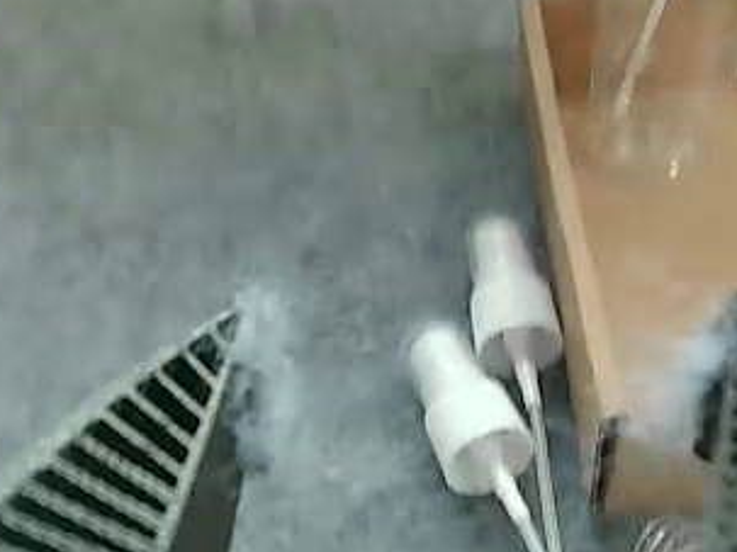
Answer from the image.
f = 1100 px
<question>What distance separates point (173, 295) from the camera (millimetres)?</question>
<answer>About 318 millimetres.</answer>
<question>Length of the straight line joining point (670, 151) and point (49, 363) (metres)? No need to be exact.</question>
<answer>About 0.19 metres.</answer>
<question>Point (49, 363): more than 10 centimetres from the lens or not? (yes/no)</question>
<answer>Yes.</answer>
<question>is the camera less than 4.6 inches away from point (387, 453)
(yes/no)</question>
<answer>No.</answer>
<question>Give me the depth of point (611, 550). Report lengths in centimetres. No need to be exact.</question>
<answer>About 27 centimetres.</answer>
